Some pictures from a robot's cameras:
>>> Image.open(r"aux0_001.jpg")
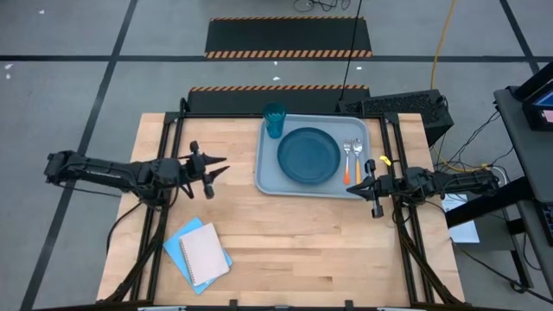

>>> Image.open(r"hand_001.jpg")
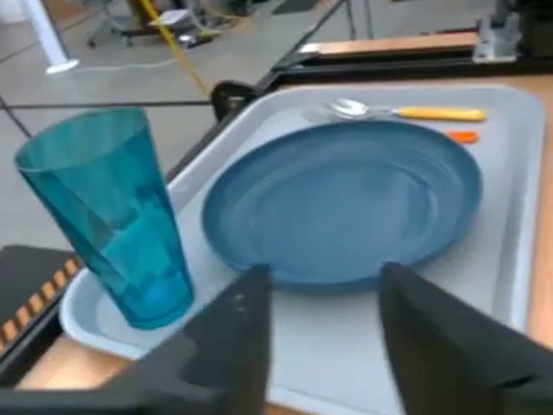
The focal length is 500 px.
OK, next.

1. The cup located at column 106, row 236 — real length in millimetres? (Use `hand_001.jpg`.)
166 millimeters
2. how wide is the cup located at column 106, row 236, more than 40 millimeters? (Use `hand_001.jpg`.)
Yes
